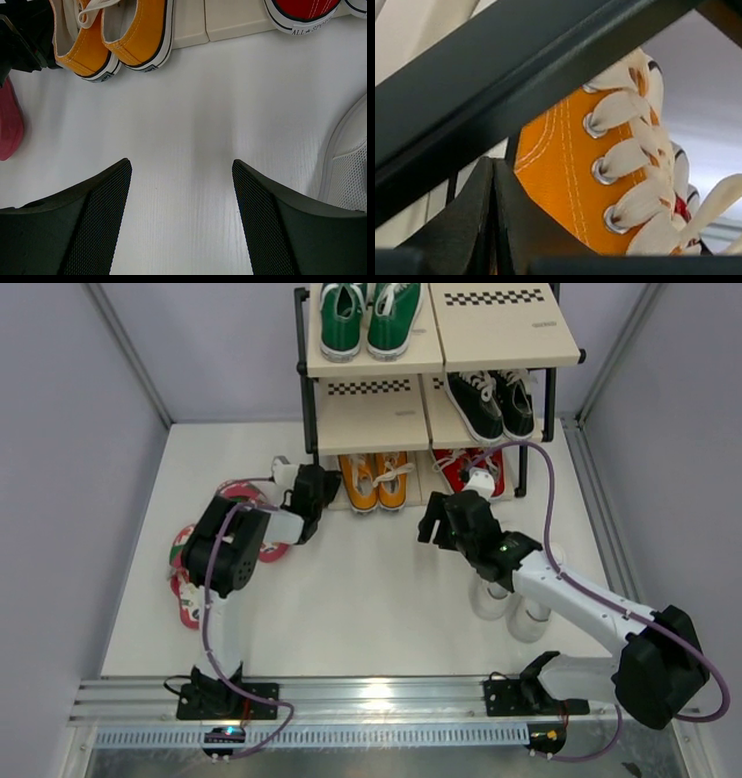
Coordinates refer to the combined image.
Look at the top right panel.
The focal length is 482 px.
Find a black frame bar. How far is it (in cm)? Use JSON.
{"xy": [599, 17], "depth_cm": 9.0}
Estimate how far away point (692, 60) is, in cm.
48.7
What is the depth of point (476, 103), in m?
0.091
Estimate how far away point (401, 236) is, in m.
0.148
